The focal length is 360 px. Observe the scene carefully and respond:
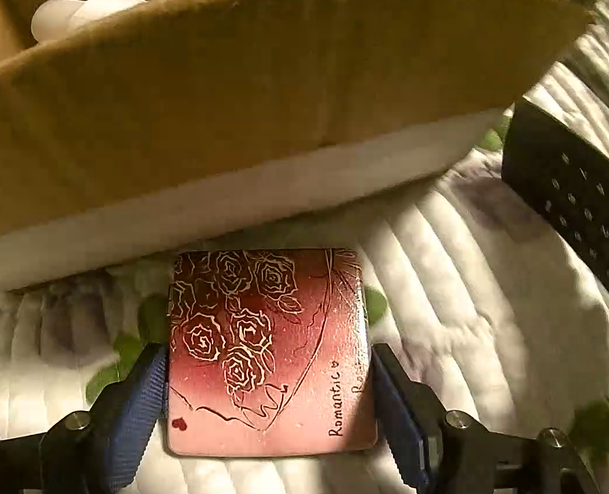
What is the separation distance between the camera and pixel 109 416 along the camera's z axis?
0.070m

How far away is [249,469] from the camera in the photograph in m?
0.096

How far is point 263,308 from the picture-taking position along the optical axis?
0.111 metres

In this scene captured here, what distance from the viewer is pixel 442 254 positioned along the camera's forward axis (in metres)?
0.131

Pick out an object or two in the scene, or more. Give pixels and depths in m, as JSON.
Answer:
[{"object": "cardboard box", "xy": [194, 94], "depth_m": 0.048}]

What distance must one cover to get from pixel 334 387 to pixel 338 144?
7.1 centimetres

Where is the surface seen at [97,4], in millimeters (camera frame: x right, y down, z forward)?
(-89, -112, 114)

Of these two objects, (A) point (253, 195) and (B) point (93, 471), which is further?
(A) point (253, 195)

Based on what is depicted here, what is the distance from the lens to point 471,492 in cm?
5.3

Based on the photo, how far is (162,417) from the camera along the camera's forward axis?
0.325 ft

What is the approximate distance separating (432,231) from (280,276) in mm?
64

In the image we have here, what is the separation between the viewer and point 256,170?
0.077 m

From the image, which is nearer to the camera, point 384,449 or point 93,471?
point 93,471

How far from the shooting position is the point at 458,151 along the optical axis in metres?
0.112

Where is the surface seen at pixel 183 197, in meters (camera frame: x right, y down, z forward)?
(-0.027, -0.011, 0.077)

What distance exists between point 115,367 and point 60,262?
4.2 cm

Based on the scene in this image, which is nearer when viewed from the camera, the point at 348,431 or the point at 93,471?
the point at 93,471
